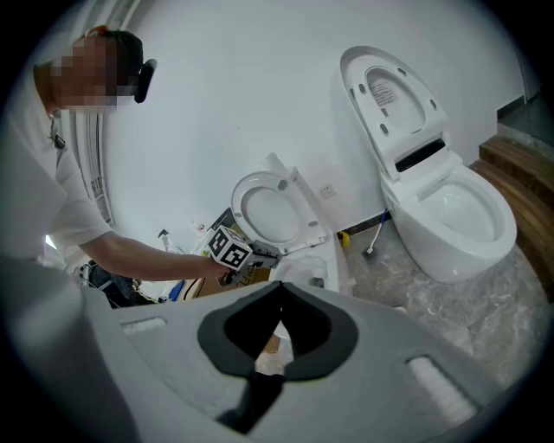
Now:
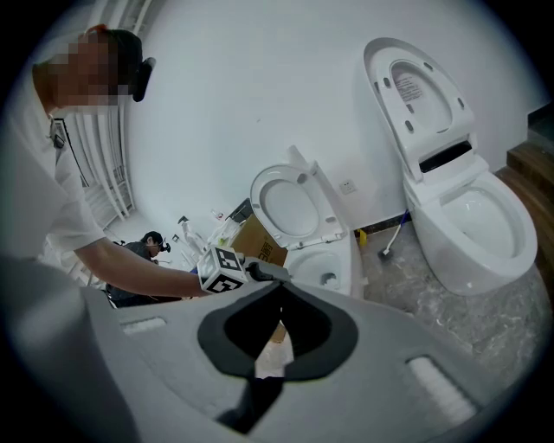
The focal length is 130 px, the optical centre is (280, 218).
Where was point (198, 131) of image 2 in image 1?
[177, 140]
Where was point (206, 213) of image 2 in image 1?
[187, 225]
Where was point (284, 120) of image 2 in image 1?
[263, 128]
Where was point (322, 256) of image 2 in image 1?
[307, 261]
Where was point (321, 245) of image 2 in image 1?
[306, 250]
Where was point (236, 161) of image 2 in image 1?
[216, 170]
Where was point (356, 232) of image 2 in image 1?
[339, 234]
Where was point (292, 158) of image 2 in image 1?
[271, 165]
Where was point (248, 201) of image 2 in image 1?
[229, 210]
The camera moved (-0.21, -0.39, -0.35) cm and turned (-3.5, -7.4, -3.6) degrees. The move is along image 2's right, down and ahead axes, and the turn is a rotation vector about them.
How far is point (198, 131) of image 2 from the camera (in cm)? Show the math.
Same point in image 1: (177, 140)
Lens distortion: too large to triangulate
Estimated depth ≈ 73.5 cm
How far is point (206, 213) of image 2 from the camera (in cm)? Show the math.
Same point in image 1: (187, 225)
Lens distortion: too large to triangulate
Estimated depth ≈ 130.4 cm
